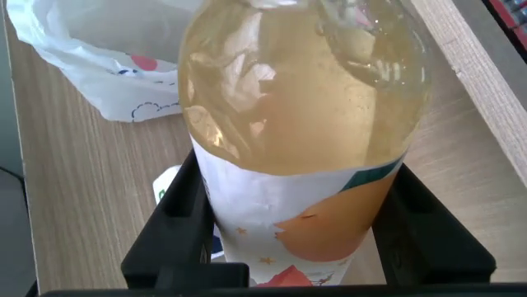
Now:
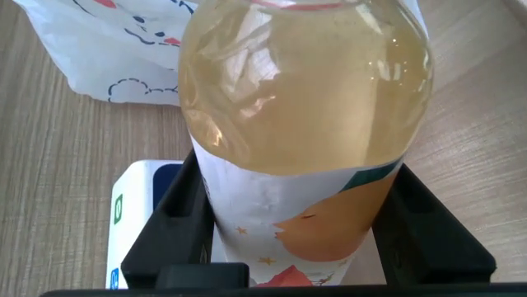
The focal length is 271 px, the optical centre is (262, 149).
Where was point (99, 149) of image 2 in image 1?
[135, 158]
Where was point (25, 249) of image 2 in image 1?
[112, 232]
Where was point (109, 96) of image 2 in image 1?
[133, 118]
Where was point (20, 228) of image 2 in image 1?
[105, 221]
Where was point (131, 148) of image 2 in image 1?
[155, 151]
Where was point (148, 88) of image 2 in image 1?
[159, 107]
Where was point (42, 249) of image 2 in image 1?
[122, 231]
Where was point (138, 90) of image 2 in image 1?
[152, 110]
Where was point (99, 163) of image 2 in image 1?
[138, 169]
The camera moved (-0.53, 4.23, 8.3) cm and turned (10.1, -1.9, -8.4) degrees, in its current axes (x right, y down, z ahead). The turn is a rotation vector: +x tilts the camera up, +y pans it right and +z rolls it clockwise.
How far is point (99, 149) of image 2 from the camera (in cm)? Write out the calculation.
Match in image 1: (135, 158)
Lens distortion: small
Corrected for the turn = (135, 158) rotated by (-10.1, 1.9, 8.4) degrees = (140, 188)
Disparity in x = 140 - 99 = 41 px
Pixels from centre = 140 - 262 = -122 px
Depth = (focal length * move right - pixels from centre * move ahead) / disparity = (271 * (-0.53) - (-122) * 8.3) / 41 = (-143.63 - (-1012.6)) / 41 = 868.97 / 41 = 21.2 cm
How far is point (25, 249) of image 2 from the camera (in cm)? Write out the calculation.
Match in image 1: (112, 232)
Lens distortion: small
Corrected for the turn = (112, 232) rotated by (-10.1, 1.9, 8.4) degrees = (100, 261)
Disparity in x = 100 - 25 = 75 px
Pixels from centre = 100 - 262 = -162 px
Depth = (focal length * move right - pixels from centre * move ahead) / disparity = (271 * (-0.53) - (-162) * 8.3) / 75 = (-143.63 - (-1344.6)) / 75 = 1200.97 / 75 = 16.0 cm
